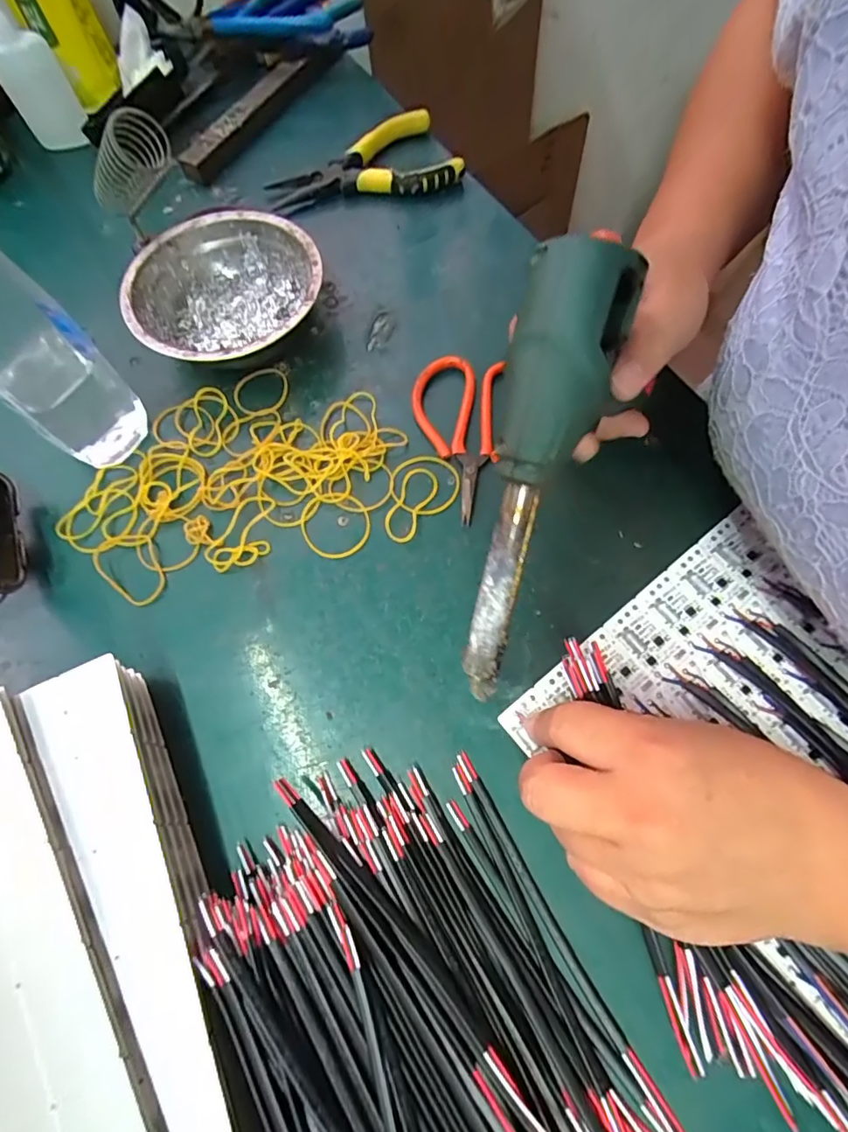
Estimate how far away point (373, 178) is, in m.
0.37
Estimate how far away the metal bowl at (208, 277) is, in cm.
33.6
